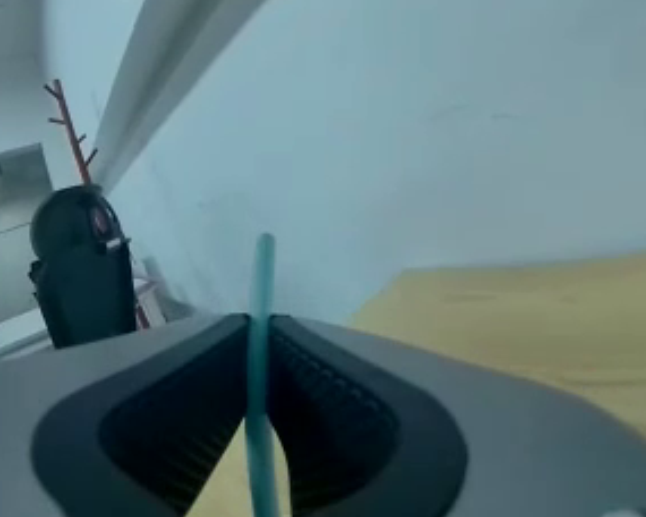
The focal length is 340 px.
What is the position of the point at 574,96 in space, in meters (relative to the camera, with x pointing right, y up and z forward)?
(0.298, 0.161, 0.329)

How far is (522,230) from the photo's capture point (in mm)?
456

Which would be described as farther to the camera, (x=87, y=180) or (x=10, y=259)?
(x=10, y=259)

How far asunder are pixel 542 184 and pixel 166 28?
0.909m

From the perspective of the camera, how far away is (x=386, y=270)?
2.179ft

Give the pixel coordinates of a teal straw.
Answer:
(257, 413)

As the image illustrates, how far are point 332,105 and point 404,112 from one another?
0.463 ft

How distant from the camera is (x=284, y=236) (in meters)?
0.839

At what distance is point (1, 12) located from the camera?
4.789 ft

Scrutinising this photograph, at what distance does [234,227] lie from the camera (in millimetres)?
999

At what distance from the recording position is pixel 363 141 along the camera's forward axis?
555mm

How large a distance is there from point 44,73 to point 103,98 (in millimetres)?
2257

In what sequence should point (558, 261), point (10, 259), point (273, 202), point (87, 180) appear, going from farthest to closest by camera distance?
point (10, 259), point (87, 180), point (273, 202), point (558, 261)

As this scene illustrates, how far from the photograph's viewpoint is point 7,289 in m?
5.401

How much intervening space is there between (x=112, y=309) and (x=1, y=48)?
318.7 centimetres

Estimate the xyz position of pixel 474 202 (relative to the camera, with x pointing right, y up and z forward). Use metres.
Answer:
(0.218, 0.070, 0.482)

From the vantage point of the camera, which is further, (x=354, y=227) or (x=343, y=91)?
(x=354, y=227)

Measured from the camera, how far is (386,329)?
48.0cm
